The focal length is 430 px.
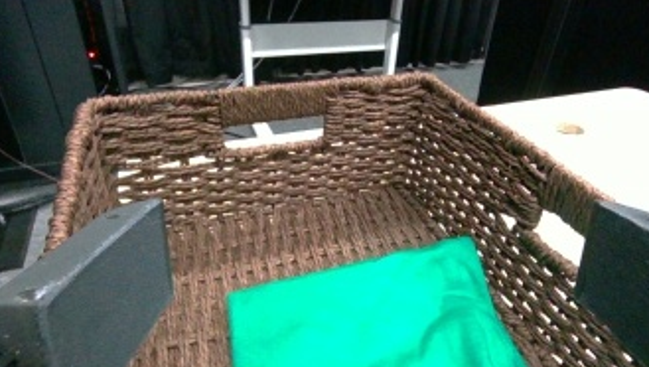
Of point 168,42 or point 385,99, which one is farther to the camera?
point 168,42

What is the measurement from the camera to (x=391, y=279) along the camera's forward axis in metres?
0.286

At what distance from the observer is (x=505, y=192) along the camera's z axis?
0.948ft

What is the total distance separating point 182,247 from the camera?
0.343m

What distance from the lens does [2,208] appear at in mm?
1386

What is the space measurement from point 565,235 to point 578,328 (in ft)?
0.500

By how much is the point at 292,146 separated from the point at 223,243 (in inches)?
3.80

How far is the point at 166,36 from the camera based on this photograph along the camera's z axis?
2.139 metres

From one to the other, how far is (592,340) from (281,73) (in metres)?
2.369

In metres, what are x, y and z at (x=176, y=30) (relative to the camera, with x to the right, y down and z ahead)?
(-0.739, -0.765, 2.159)

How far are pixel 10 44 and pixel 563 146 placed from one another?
1460mm

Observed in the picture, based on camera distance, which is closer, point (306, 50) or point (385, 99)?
point (385, 99)

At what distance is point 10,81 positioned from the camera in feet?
4.293

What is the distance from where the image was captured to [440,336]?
25.5 cm

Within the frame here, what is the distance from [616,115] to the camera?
0.609 metres

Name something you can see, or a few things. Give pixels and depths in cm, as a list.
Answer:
- cloth (381, 342): 25.6 cm

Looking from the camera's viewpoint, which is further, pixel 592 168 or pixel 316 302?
pixel 592 168

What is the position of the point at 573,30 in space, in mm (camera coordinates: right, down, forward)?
(944, -581, 1594)
